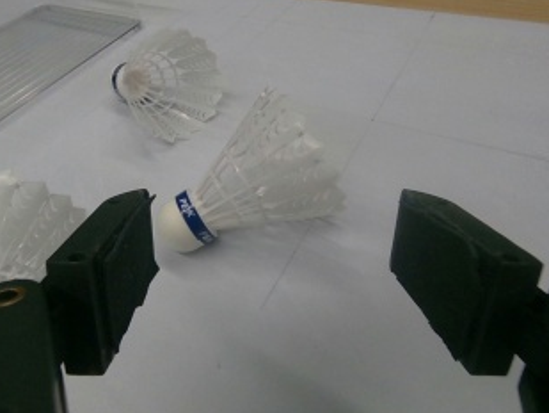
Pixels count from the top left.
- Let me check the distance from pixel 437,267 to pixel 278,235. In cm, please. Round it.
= 10
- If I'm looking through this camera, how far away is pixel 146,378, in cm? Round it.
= 14
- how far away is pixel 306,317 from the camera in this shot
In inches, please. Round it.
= 6
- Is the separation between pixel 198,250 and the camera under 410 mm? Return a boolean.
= True
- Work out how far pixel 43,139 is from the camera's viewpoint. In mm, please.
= 245
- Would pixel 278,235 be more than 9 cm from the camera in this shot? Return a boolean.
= True
